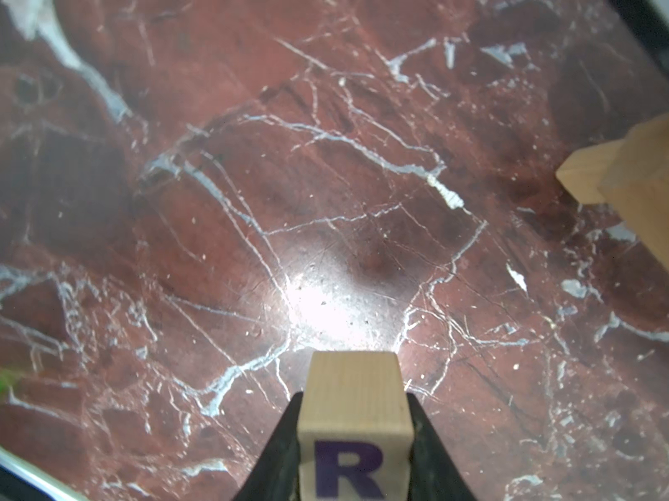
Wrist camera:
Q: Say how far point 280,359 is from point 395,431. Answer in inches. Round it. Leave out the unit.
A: 4
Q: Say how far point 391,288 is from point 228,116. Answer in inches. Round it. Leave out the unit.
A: 4
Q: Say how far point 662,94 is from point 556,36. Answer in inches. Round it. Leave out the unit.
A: 2
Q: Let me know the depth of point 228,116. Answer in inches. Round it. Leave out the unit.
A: 5
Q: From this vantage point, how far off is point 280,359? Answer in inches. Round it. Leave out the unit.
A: 6
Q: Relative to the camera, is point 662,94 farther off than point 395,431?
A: Yes
